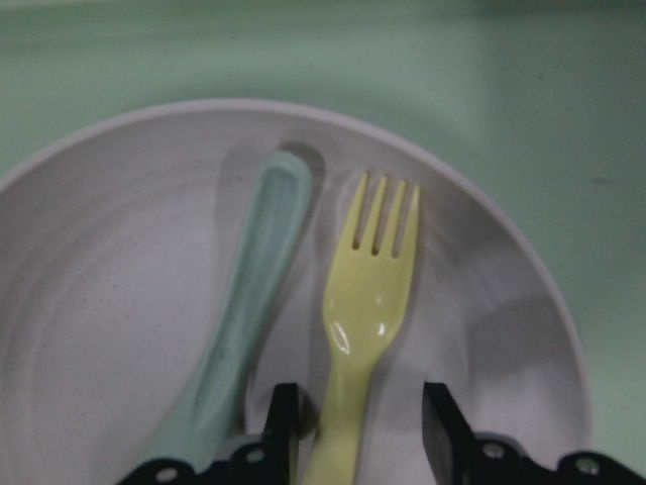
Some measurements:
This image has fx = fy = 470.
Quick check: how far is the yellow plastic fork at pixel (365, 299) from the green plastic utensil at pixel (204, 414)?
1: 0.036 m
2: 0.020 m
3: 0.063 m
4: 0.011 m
3
